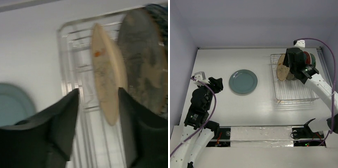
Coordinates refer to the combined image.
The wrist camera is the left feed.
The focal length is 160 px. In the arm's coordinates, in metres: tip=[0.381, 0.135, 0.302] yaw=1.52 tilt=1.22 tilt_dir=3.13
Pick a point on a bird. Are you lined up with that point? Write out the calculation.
Bird: pixel (109, 82)
Going straight down, the gripper lands at: (112, 110)
Offset right in the image ≈ -0.004 m
Offset up in the image ≈ 0.057 m
Image right, in the arm's axes = (cos(yaw), sin(yaw)) = (cos(1.52), sin(1.52)) = (0.051, 0.999)
Image up, in the arm's axes = (-sin(yaw), cos(yaw)) = (-0.999, 0.051)
Move = offset right × image right + offset up × image up = -0.004 × (0.051, 0.999) + 0.057 × (-0.999, 0.051) = (-0.057, -0.001) m
New position = tip + move = (0.381, 0.135) + (-0.057, -0.001) = (0.324, 0.134) m
Length of the move = √((-0.057)² + (-0.001)²) = 0.057 m
Lined up (within 0.02 m)? 0.057 ≥ 0.02, so no
